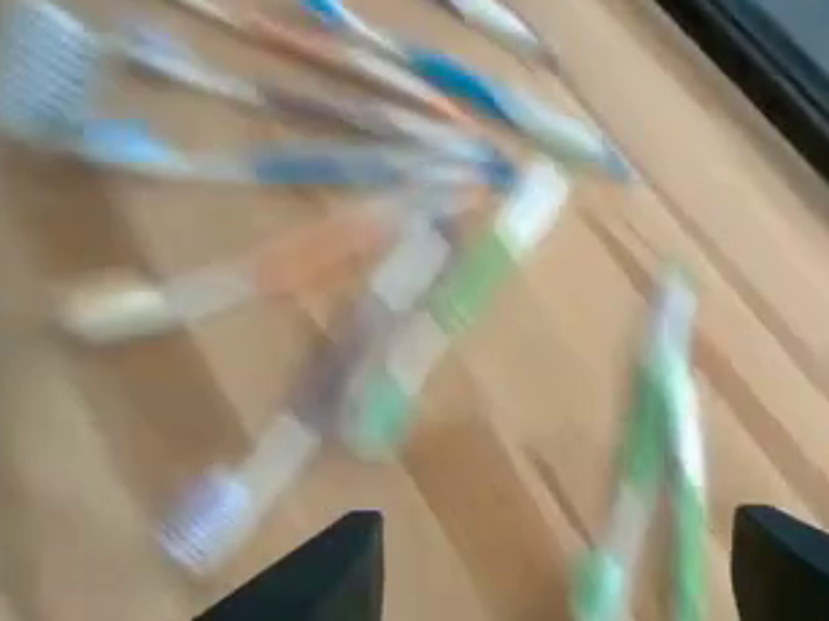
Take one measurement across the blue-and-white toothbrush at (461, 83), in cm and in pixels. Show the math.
Physical span ~ 18.4 cm
Edge pixels: (300, 1), (629, 170)
Apparent span = sqrt((629 - 300)**2 + (170 - 1)**2) = 370 px
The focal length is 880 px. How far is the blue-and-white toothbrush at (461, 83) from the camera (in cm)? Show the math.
Depth = focal length * physical span / apparent span = 880 * 18.4 / 370 = 43.8 cm
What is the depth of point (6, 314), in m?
0.314
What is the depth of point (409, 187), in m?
0.383
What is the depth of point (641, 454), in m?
0.338
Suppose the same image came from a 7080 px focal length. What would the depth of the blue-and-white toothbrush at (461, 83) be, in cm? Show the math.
Depth = focal length * physical span / apparent span = 7080 * 18.4 / 370 = 352.1 cm
